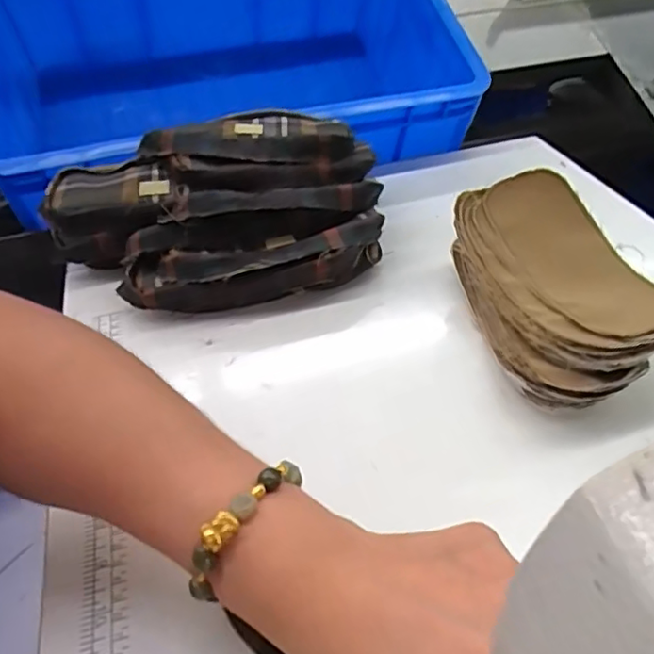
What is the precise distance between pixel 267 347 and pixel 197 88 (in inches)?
22.01

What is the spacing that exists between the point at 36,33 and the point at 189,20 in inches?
8.43

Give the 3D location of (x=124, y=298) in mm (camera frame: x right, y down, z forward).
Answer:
(-163, -23, 476)

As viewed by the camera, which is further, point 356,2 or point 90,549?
point 356,2

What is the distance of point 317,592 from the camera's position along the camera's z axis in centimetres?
22.4

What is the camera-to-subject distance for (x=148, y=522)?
0.798 ft

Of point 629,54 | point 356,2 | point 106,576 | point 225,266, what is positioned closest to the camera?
point 106,576

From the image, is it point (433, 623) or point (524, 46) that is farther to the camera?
point (524, 46)

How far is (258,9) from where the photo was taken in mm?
835

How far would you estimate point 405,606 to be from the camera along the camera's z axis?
216 mm

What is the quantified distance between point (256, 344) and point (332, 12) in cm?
62.8

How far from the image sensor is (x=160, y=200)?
499mm

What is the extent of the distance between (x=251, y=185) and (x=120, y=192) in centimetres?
11.3

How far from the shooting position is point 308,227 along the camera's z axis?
48.9 cm

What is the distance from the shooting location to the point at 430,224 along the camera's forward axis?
569 millimetres

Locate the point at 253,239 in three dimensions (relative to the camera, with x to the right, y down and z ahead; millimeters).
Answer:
(-60, -71, 482)

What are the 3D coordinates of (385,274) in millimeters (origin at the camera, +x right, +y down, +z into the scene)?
(51, -45, 511)

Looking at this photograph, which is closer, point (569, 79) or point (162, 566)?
point (162, 566)

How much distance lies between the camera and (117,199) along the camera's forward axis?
1.637 ft

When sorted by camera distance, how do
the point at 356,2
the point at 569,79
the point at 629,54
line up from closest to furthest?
the point at 356,2, the point at 629,54, the point at 569,79

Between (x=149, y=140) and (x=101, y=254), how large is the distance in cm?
10.7

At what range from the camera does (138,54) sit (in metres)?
0.843

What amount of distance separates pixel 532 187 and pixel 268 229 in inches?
8.50
